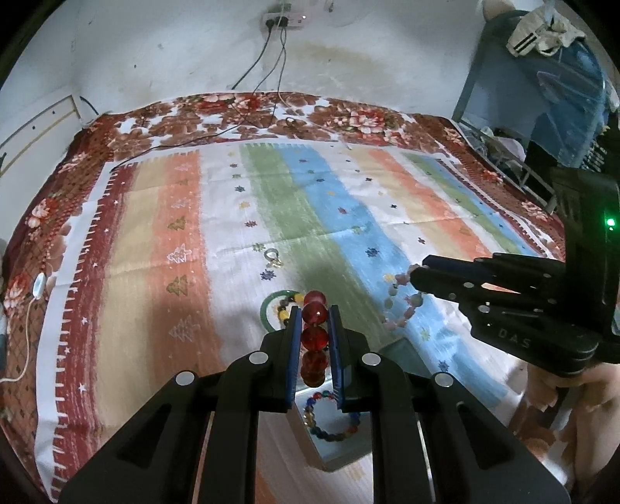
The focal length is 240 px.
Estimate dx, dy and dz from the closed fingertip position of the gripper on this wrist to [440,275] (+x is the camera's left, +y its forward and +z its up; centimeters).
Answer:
(-9.1, 2.3, 2.1)

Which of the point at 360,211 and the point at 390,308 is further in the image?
the point at 360,211

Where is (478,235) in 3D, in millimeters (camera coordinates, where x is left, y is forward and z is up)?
(-468, 558, 58)

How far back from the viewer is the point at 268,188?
50.4 centimetres

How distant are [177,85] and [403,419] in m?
1.194

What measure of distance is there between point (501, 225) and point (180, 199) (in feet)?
3.154

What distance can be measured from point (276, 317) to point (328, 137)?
72.4cm

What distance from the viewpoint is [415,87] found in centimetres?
101.5

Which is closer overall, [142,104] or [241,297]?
[241,297]

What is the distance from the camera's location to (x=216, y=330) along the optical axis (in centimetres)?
26.9

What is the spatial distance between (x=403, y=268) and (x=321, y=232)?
0.162 meters

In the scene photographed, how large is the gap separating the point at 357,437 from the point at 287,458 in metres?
0.081

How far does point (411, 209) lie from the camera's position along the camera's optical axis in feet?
1.823

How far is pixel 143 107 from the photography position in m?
0.679

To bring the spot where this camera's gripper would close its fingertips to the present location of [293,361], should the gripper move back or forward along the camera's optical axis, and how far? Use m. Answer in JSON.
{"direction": "back", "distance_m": 0.047}

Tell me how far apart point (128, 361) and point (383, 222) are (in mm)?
515

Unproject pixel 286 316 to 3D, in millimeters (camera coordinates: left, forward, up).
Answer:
(35, 305, -79)

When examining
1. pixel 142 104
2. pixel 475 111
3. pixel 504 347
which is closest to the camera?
pixel 504 347

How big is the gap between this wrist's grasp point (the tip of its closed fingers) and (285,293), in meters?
0.207

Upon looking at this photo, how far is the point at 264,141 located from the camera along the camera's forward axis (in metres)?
0.670

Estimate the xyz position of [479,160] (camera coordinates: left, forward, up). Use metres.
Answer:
(-0.878, 0.960, 0.506)

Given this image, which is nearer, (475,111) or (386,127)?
(386,127)

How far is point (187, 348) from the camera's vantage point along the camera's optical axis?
0.794 feet

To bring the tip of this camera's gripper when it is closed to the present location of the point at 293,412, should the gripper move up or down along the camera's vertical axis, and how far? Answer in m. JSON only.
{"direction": "down", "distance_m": 0.137}

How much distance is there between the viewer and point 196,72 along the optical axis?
0.699 meters

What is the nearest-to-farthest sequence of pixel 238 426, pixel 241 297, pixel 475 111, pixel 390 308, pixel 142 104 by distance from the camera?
pixel 238 426
pixel 241 297
pixel 390 308
pixel 142 104
pixel 475 111

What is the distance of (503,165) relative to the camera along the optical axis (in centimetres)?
104.3
